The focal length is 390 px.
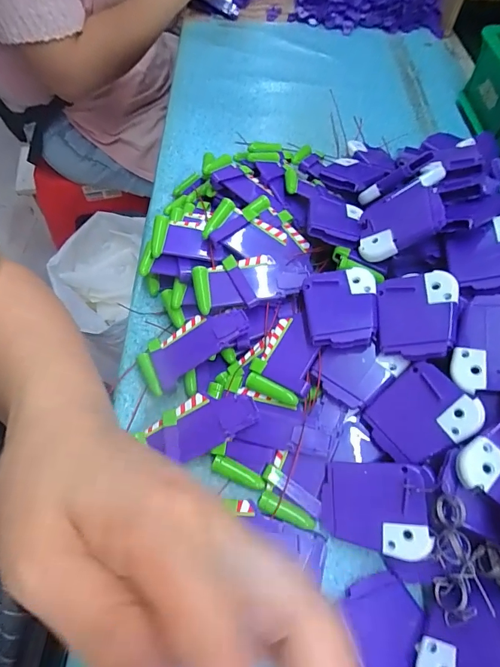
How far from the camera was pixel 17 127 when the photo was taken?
0.825 metres

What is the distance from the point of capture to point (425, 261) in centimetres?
30.5

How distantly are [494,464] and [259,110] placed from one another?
1.528 feet

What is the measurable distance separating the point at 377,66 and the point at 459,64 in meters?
0.110

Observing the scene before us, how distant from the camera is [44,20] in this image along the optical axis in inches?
19.66

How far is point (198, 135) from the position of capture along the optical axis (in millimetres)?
476

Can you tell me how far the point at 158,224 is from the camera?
1.067 feet

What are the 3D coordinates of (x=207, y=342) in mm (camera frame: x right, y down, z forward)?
(-32, 7, 296)

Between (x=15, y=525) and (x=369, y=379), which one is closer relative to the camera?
(x=15, y=525)

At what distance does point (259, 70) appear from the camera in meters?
0.560

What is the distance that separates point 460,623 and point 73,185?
0.941 m

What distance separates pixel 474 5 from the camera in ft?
1.843

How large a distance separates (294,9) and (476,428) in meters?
0.721

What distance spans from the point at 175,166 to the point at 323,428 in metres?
0.341

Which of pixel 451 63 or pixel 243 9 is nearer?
pixel 451 63

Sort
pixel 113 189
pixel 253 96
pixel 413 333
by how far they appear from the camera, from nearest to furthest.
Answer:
pixel 413 333
pixel 253 96
pixel 113 189

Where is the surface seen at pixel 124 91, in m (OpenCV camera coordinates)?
(-0.235, -0.452, 0.735)

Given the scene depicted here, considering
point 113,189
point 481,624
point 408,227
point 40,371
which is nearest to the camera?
point 40,371

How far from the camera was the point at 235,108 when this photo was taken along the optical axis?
50.0cm

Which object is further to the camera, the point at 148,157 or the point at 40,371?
the point at 148,157

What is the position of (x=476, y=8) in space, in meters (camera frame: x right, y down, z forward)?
(0.327, -0.469, 0.566)

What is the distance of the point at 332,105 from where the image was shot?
1.608 ft

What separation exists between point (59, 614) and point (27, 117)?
882 mm
